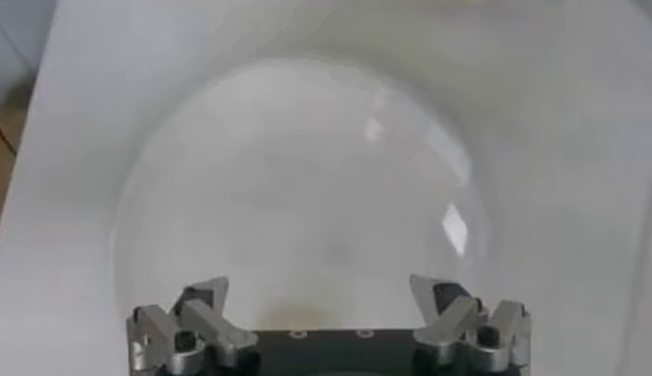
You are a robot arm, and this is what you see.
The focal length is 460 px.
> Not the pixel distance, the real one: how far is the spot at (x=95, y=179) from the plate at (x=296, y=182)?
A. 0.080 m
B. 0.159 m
B
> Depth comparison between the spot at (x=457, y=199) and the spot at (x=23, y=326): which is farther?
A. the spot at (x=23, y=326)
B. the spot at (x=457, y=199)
B
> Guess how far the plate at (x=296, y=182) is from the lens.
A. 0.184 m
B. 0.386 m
B
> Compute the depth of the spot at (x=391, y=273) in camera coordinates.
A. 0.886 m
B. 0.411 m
B
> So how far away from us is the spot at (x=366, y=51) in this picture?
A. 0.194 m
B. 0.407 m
B
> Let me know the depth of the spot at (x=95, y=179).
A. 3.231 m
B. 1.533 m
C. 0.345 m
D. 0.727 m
C
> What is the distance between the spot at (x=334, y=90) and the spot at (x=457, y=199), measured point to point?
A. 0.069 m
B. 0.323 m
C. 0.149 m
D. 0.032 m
C
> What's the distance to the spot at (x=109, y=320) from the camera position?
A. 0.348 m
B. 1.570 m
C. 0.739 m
A
